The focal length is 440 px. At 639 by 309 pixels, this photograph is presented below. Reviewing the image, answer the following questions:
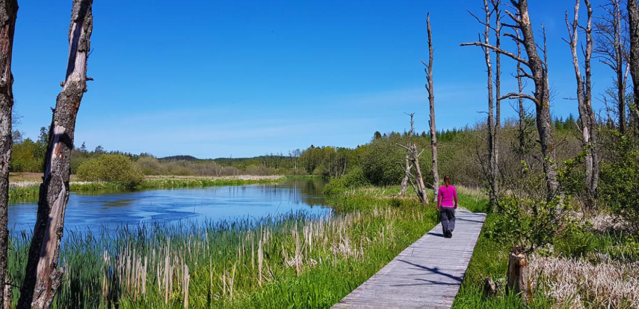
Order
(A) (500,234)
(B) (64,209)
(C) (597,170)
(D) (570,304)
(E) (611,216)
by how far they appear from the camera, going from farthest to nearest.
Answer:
(C) (597,170) > (E) (611,216) > (A) (500,234) > (D) (570,304) > (B) (64,209)

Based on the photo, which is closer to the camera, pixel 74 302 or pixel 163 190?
pixel 74 302

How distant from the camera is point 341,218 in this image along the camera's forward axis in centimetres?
1169

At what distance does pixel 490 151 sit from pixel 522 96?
9.59 metres

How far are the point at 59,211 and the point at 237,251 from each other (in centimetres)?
460

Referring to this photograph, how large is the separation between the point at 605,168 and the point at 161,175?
229 ft

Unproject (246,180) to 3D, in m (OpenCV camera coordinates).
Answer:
(-10.98, 3.92, 66.88)

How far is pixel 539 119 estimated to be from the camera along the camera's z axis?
8617 millimetres

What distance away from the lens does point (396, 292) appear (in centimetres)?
487

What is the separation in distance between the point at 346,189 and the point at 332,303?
2773 cm

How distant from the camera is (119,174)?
132 ft

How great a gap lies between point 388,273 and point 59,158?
4.08m

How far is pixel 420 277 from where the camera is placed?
5582mm

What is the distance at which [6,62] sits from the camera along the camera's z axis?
8.61 ft

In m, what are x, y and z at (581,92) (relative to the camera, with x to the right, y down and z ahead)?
(8.90, -2.11, 15.11)

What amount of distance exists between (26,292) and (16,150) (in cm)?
5436

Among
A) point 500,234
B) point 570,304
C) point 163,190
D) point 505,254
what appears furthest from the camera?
point 163,190

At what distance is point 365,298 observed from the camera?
4633 millimetres

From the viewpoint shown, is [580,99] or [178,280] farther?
[580,99]

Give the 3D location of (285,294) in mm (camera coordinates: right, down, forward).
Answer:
(-394, 1613, 5102)

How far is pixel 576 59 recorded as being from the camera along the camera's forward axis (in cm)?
1552

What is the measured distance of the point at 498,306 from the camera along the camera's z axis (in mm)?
4465
